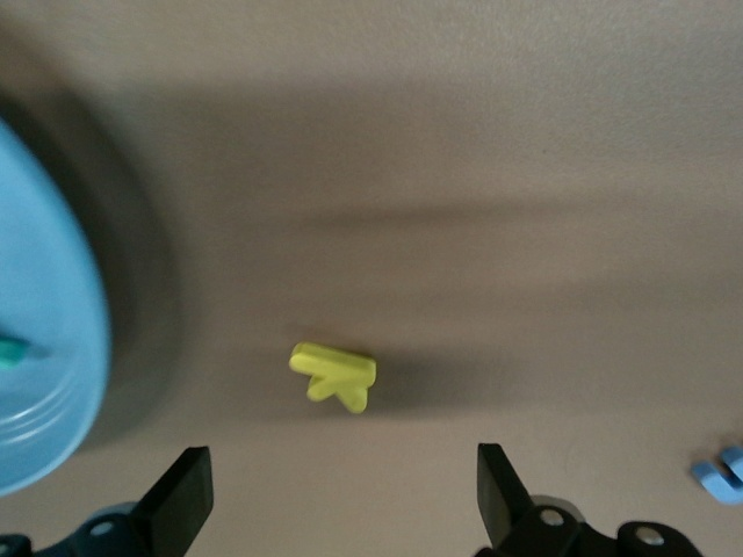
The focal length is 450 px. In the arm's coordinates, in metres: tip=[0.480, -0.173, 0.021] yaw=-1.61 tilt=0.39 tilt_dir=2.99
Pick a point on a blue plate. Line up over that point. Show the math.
Blue plate: pixel (55, 330)
Where the gripper would land: (351, 412)
Offset right in the image ≈ -0.108 m
Offset up in the image ≈ 0.042 m
Image right, in the arm's axes = (cos(yaw), sin(yaw)) = (cos(-1.61), sin(-1.61)) = (-0.039, -0.999)
Image up, in the arm's axes = (-sin(yaw), cos(yaw)) = (0.999, -0.039)
Move = offset right × image right + offset up × image up = -0.108 × (-0.039, -0.999) + 0.042 × (0.999, -0.039) = (0.046, 0.106) m
Target = tip + move = (0.480, -0.173) + (0.046, 0.106) = (0.526, -0.067) m
Distance to move = √(0.046² + 0.106²) = 0.116 m
Lined up before the move (within 0.02 m)? 0.116 ≥ 0.02, so no
